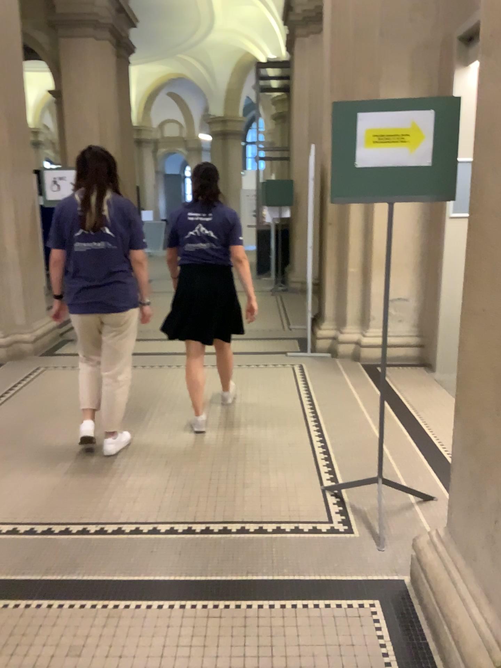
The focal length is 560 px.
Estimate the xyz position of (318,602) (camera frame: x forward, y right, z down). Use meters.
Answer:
(2.03, 0.25, 1.00)

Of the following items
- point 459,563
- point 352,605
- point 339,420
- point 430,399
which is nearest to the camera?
point 459,563

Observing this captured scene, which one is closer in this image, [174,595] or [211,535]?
[174,595]

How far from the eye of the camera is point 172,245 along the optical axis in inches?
138

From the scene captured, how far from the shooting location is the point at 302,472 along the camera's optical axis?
119 inches

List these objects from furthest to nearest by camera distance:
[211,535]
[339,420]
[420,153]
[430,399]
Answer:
[430,399], [339,420], [211,535], [420,153]

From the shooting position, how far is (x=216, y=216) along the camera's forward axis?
11.3ft

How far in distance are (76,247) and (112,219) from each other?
250 mm

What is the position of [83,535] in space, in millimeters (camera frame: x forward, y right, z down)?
(2471, -731, 917)

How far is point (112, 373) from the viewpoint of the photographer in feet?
10.8

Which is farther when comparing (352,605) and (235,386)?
(235,386)

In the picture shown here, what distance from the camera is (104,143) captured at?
3281mm

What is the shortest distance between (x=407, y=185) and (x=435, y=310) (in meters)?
2.81

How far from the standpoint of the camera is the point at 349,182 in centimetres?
233

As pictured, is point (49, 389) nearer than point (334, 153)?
No

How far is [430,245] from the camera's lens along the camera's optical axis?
4781mm

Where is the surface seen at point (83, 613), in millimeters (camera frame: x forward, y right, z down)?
(1979, -585, 1011)

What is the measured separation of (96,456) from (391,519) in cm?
169

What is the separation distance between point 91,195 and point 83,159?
19 cm

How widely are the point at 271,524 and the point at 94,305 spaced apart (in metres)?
1.46

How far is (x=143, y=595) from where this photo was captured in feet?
6.80

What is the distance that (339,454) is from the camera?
3223 millimetres

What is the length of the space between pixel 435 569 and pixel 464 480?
1.14 feet
